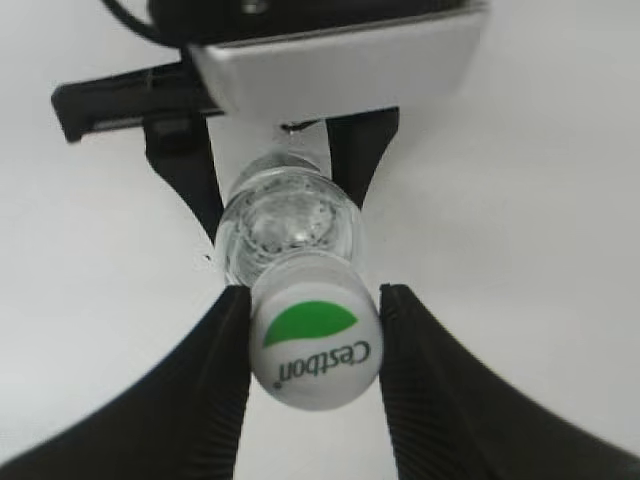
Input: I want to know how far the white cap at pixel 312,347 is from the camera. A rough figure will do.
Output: 106mm
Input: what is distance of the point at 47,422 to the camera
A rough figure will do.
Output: 288mm
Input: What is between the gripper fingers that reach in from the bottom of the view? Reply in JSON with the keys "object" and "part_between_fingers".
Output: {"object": "bottle", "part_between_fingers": "cap"}
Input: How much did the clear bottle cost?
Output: Can't tell from the photo
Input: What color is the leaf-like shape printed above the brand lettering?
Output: Green
